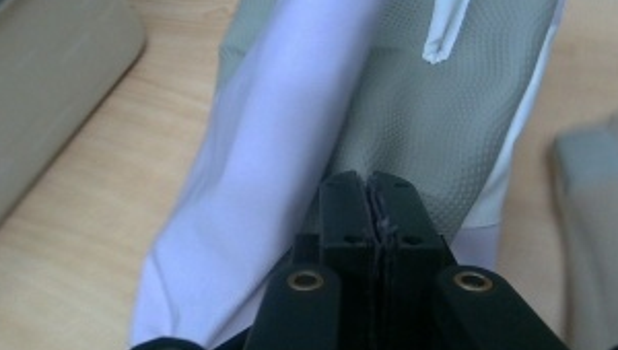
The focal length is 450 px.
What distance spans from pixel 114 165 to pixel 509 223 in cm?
19.0

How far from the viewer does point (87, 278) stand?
0.199 meters

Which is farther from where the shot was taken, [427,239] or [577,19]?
[577,19]

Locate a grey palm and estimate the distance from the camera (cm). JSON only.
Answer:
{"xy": [419, 89], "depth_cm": 12.7}

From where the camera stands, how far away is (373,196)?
0.097 meters

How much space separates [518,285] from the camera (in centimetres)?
15.2

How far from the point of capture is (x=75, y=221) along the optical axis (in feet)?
0.719

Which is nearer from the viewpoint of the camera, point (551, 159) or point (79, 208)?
point (551, 159)

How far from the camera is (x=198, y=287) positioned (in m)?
0.106

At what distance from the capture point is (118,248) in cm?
20.4

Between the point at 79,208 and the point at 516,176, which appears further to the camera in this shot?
the point at 79,208

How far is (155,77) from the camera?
265mm

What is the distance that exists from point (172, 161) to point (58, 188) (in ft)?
0.210

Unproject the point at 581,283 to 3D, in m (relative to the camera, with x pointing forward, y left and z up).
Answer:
(0.145, -0.091, -0.036)

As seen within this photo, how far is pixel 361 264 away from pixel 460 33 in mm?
80

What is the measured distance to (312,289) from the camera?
68 mm

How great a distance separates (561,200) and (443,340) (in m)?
0.118

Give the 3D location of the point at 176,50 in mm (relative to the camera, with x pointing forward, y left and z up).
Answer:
(274, 80, 75)
